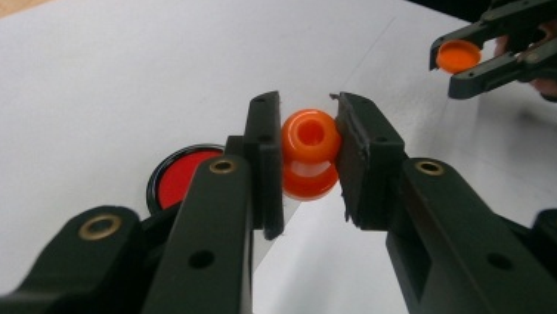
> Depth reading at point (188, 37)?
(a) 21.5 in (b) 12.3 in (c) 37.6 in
(b) 12.3 in
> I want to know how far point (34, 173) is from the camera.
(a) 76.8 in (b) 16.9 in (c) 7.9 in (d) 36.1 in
(c) 7.9 in
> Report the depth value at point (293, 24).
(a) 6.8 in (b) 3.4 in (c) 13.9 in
(c) 13.9 in
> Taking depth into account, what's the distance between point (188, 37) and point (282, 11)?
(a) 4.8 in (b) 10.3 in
(a) 4.8 in
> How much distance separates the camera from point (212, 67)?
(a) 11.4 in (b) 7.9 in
(a) 11.4 in
